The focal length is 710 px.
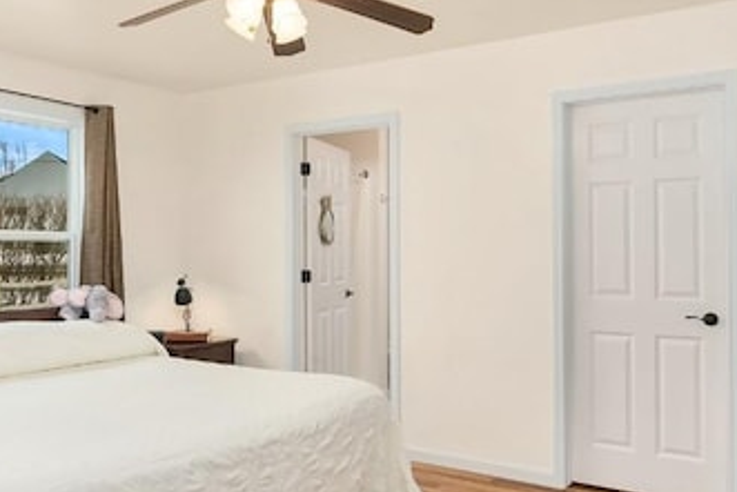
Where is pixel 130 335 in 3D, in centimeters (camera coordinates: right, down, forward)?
(-129, 49, 383)

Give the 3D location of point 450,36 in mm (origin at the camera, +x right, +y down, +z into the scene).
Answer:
(430, -1071, 3879)

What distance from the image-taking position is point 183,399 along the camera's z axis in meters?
2.82

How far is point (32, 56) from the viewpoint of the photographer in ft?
14.0

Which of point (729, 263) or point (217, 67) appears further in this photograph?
point (217, 67)

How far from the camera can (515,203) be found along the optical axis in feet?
12.7

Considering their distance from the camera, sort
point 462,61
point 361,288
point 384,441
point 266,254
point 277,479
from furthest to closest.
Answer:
1. point 361,288
2. point 266,254
3. point 462,61
4. point 384,441
5. point 277,479

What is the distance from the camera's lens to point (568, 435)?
370 centimetres

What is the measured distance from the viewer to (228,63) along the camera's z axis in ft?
14.5

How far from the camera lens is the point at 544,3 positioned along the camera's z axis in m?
3.40

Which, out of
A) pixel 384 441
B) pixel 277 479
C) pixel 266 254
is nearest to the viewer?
pixel 277 479

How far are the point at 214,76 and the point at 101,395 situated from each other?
251 centimetres

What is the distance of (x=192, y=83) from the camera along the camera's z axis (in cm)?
494

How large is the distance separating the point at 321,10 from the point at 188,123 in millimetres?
2079

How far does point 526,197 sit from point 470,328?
0.78m

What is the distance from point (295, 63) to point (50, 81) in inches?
57.7

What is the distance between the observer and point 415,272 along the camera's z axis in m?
4.18

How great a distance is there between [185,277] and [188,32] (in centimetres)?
194

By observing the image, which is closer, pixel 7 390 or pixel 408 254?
pixel 7 390

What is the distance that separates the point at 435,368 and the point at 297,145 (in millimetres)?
1741

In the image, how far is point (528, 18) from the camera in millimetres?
3610

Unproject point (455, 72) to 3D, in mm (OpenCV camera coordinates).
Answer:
(481, -942, 4096)

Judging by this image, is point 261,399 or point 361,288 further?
point 361,288
